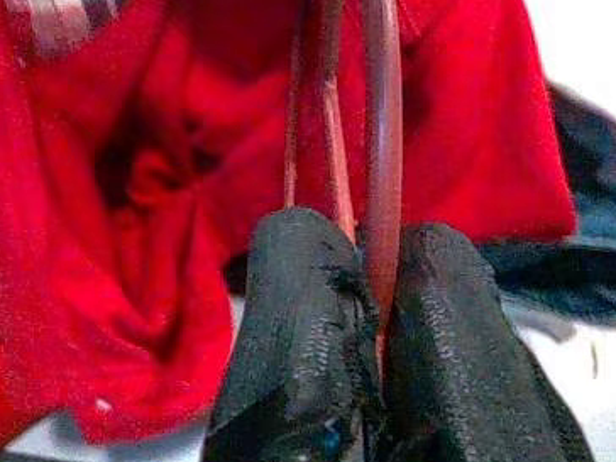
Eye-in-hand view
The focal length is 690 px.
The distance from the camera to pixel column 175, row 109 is 26.2 cm.
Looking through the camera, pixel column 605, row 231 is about 26.5 cm away.
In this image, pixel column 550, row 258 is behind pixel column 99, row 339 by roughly 4.0 cm.
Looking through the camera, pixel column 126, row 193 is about 27.7 cm away.
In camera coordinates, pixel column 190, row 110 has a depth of 26.3 cm.
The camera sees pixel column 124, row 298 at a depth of 25.8 cm.
